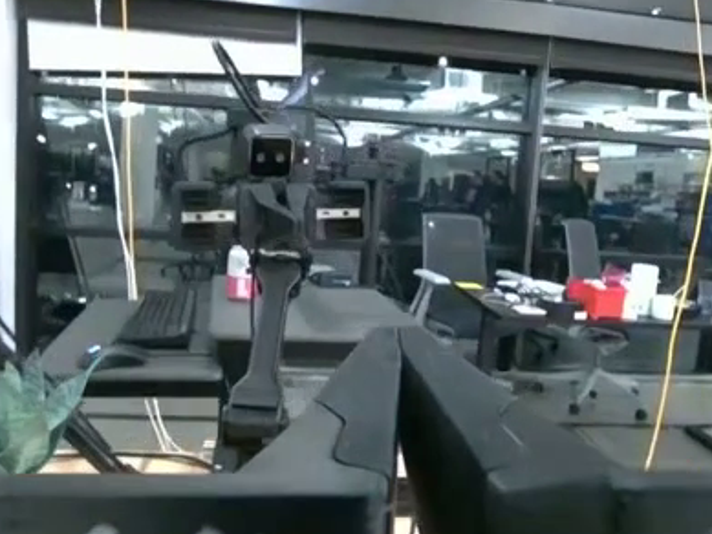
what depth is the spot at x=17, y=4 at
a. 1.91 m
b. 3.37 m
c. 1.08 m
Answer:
b.
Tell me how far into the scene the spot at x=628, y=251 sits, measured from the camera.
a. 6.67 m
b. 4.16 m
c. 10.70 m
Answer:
b.
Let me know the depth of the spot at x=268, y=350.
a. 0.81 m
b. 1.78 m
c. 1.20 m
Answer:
a.
